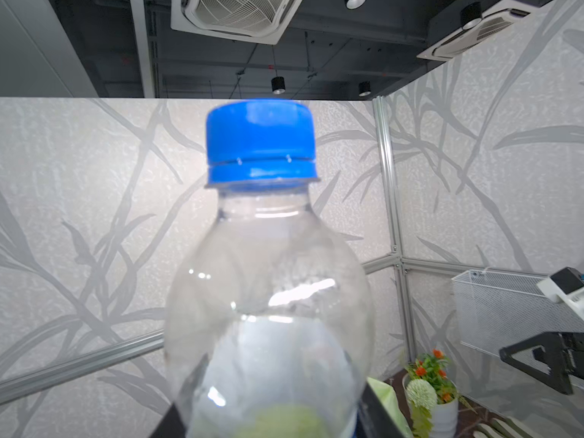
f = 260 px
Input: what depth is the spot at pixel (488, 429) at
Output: 26 inches
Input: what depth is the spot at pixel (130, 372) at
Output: 23 inches
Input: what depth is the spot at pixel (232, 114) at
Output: 3 inches
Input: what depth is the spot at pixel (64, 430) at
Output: 21 inches
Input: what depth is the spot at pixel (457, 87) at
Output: 30 inches
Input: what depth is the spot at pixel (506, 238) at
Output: 28 inches
